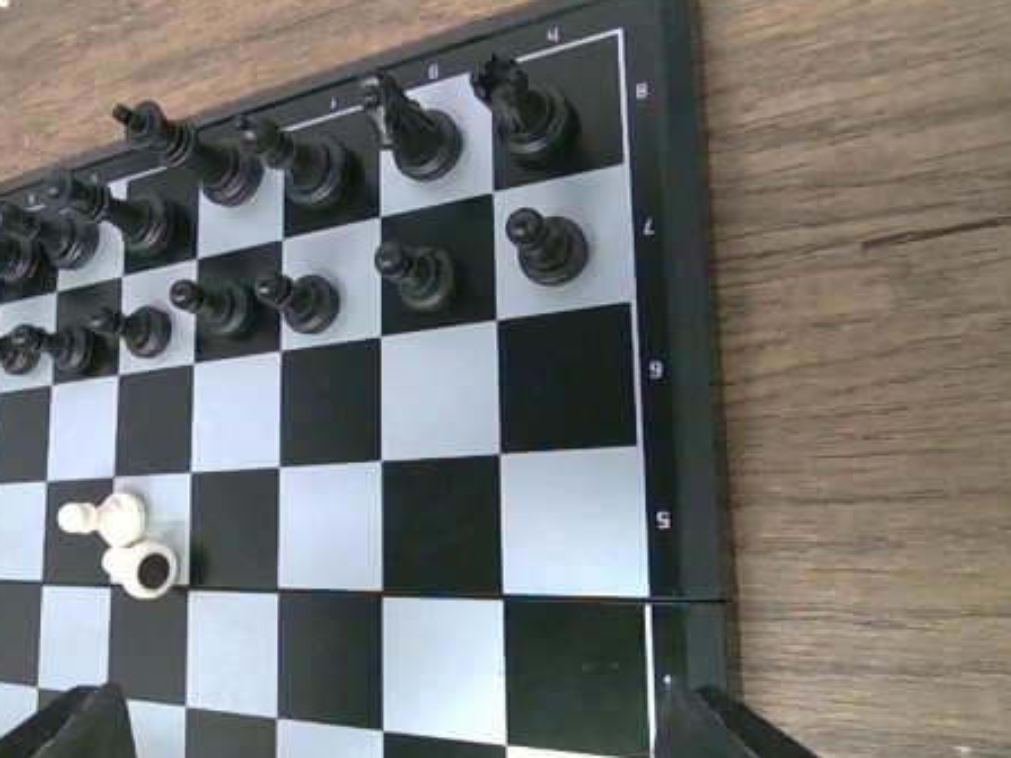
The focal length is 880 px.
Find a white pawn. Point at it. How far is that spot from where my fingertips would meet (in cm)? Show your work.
Where the fingertips would meet: pixel (393, 739), depth ≈ 9.5 cm
White pawn: pixel (120, 517), depth ≈ 25.4 cm
Forward = object depth − fingertip depth = 25.4 − 9.5 = 15.9 cm
Right of the fingertips ≈ -7.6 cm
Down from the fingertips ≈ -0.7 cm
Straight-line distance = √(forward² + right² + down²) = √(15.9² + (-7.6)² + (-0.7)²) = 17.6 cm
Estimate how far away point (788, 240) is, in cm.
19.2
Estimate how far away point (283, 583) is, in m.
0.231
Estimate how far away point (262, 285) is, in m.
0.216
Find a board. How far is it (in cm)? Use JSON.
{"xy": [445, 533], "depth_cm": 20.8}
